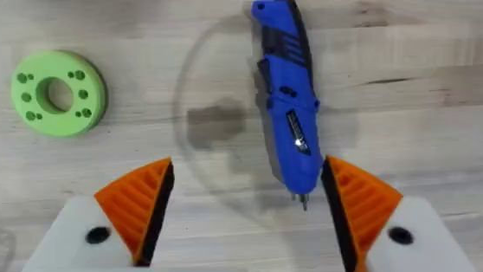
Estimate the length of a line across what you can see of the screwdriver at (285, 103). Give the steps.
Physical span ≈ 5.3 cm
Edges: (266, 106), (318, 100)
Span in pixels = sqrt((318 - 266)^2 + (106 - 100)^2) = 52 px
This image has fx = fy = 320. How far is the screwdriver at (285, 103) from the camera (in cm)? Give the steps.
Depth = focal length * physical span / span in pixels = 320 * 5.3 / 52 = 32.6 cm
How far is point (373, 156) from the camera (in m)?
0.38
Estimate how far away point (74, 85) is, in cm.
32.2
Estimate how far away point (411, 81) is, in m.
0.36
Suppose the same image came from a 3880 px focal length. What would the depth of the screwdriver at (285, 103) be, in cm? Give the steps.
Depth = focal length * physical span / span in pixels = 3880 * 5.3 / 52 = 395.5 cm
